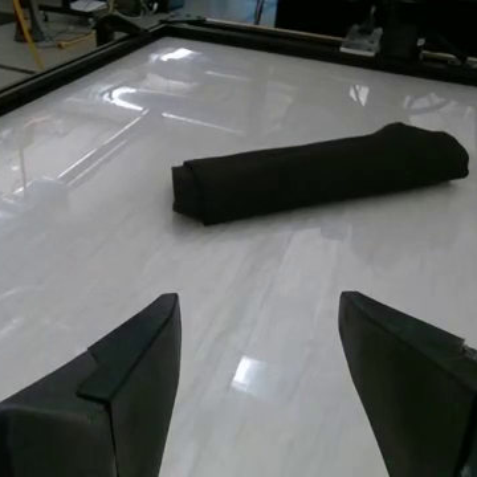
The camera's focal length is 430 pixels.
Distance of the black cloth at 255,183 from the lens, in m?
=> 0.333 m
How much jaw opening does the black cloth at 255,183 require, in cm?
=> 5.0 cm
